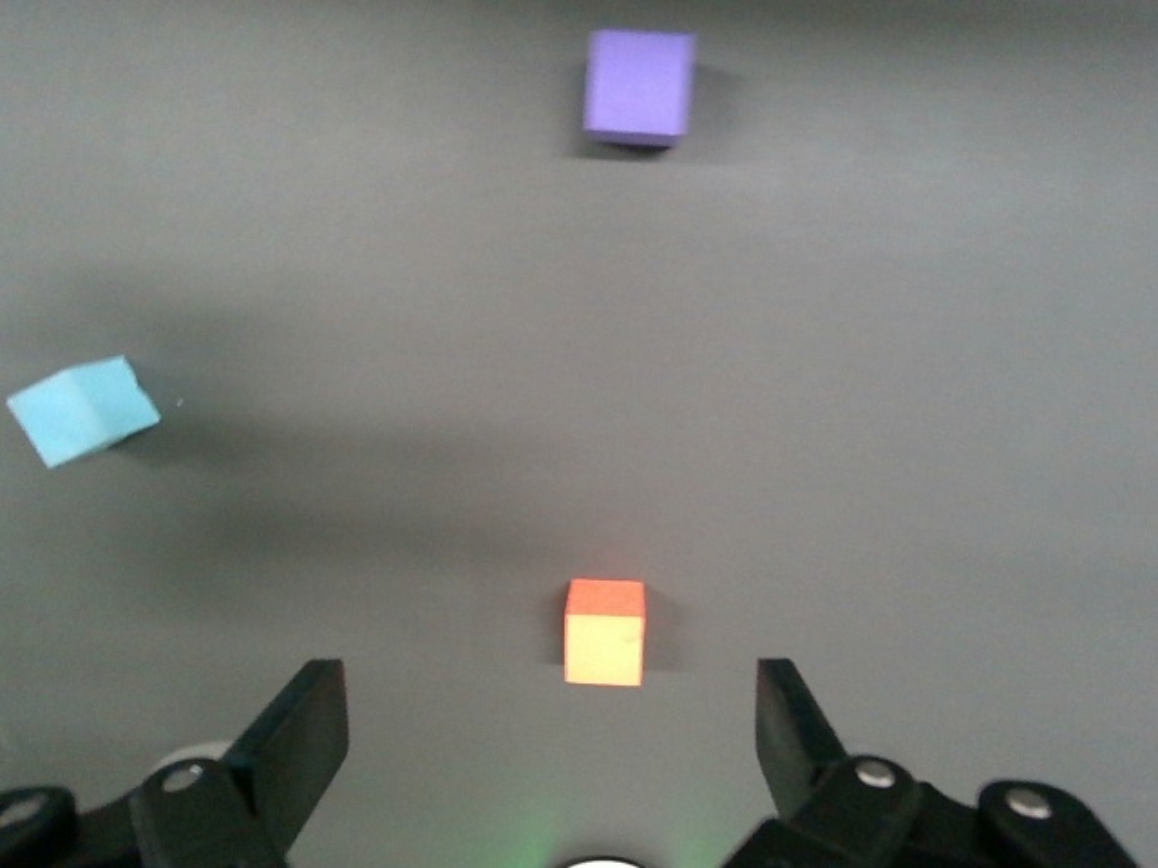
Point to a blue block, then give the depth in centimeters. If something is missing from the image, reply "NOT_FOUND". (82, 411), 53.4 centimetres
Please work out how wide the orange block is. [centimeters] Just the number. If something is missing from the image, reply "NOT_FOUND". 6.5
